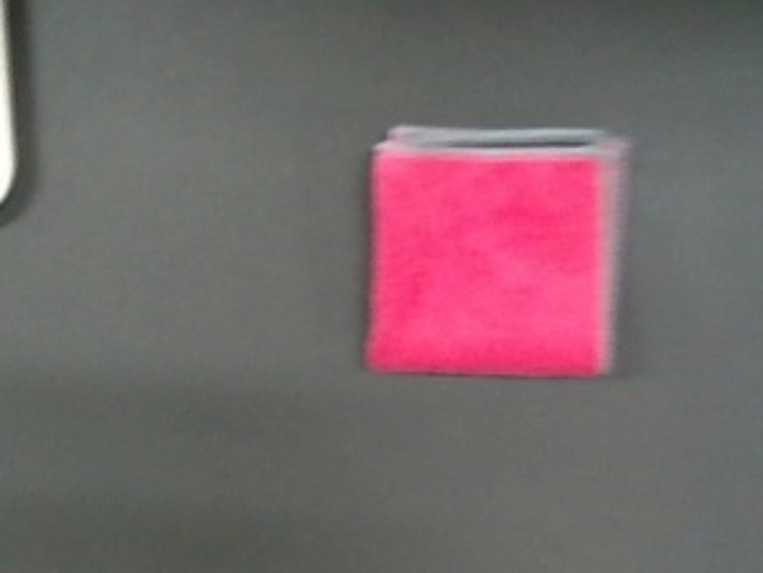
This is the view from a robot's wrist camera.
**Does the pink cloth located at column 489, row 261 have a width larger than 270 mm?**
no

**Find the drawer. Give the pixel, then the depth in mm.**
can't see any drawer

